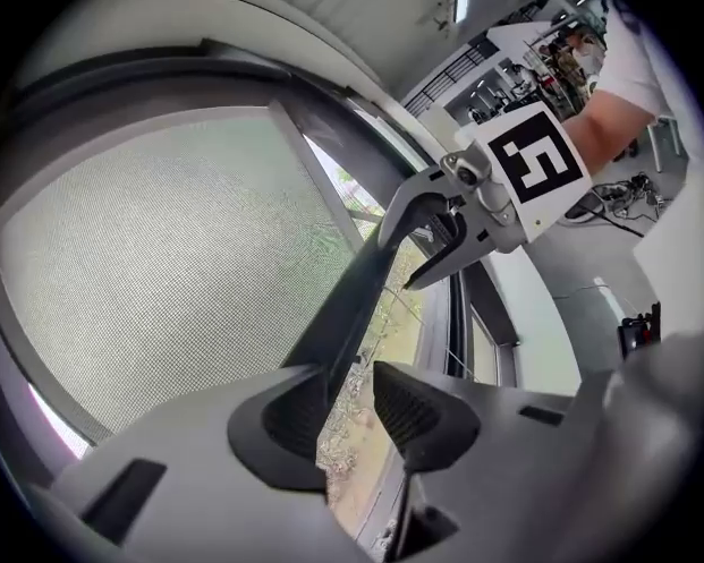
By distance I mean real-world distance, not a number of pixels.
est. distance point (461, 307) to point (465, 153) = 28 centimetres.
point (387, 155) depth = 42 centimetres.
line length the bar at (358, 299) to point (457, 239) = 11 centimetres.
